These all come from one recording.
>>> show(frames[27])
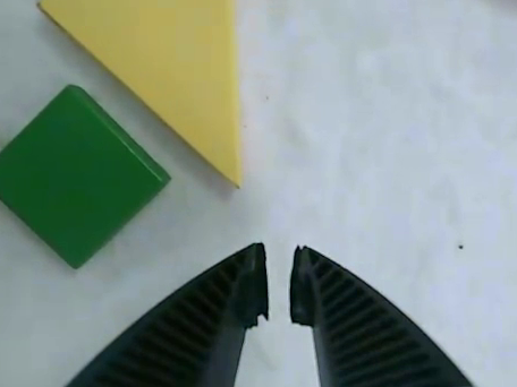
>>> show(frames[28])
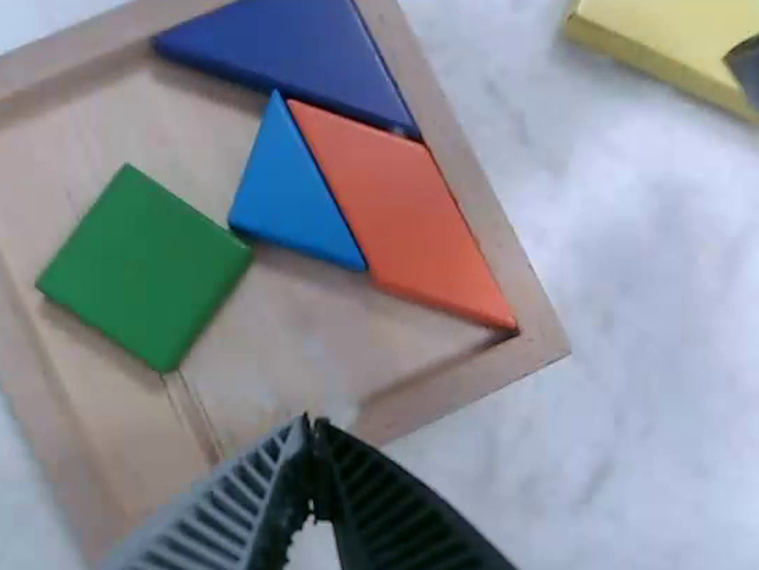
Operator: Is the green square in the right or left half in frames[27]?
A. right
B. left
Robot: B.
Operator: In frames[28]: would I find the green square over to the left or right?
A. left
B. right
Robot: A.
